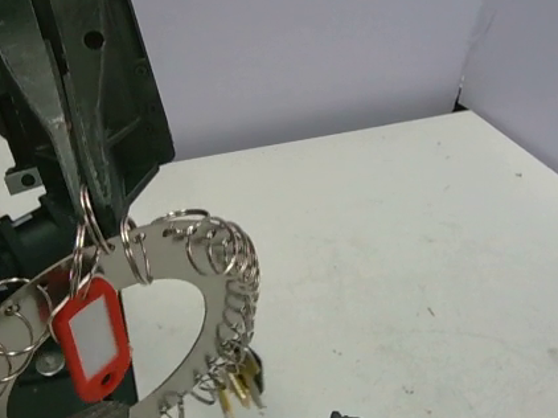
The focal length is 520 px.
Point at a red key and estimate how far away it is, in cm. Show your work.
Pixel: (87, 327)
Endpoints: (63, 351), (125, 328)
Size in pixels = sqrt((125 - 63)^2 + (351 - 328)^2) = 66 px
Physical size: about 2.0 cm
Distance = focal length * physical size / size in pixels = 520 * 2.0 / 66 = 15.8 cm
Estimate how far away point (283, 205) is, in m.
0.747
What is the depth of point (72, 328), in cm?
14.6
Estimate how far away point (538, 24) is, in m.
0.796
